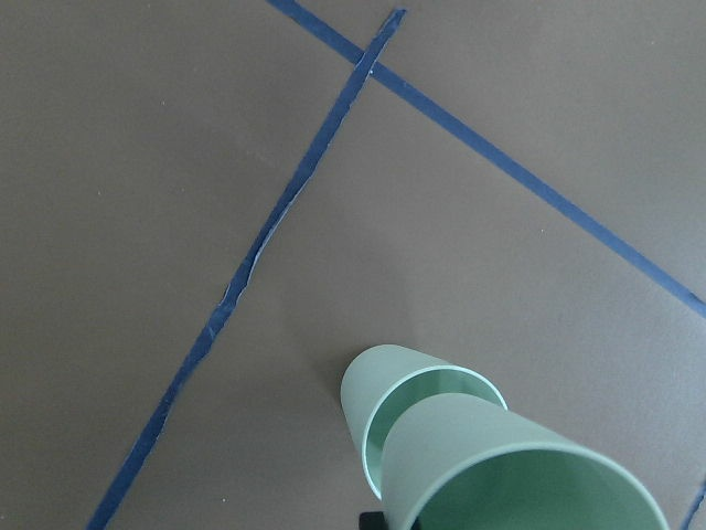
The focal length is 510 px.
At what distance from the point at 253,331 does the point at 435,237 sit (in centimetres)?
12.3

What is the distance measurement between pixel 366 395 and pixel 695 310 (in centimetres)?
26.9

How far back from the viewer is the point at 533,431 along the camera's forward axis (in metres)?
0.17

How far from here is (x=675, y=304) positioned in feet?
1.20

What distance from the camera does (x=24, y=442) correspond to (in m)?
0.27

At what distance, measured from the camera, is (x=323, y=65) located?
288 mm

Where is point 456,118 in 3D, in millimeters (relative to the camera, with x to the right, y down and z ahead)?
(63, -90, 311)

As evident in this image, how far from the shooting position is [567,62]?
1.068 ft

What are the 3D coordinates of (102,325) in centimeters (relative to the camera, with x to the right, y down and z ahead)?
(-13.4, 3.1, 27.3)

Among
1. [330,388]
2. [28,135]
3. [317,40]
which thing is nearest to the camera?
[28,135]

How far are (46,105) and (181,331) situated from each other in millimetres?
134

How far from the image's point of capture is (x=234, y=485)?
0.30 metres

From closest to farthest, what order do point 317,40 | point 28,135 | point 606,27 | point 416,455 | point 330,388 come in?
point 416,455, point 28,135, point 317,40, point 330,388, point 606,27

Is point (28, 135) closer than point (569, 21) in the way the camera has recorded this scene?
Yes

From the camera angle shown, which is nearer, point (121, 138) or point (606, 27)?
point (121, 138)

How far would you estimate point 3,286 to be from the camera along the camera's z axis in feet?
0.85

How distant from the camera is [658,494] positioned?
0.38m

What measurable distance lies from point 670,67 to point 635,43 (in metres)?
0.03

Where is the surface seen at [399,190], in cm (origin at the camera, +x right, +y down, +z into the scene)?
(2.8, -4.6, 30.6)

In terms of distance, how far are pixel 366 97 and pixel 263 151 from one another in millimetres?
68

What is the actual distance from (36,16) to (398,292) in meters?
0.24

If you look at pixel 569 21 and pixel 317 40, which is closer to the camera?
pixel 317 40

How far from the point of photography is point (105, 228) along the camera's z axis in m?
0.27
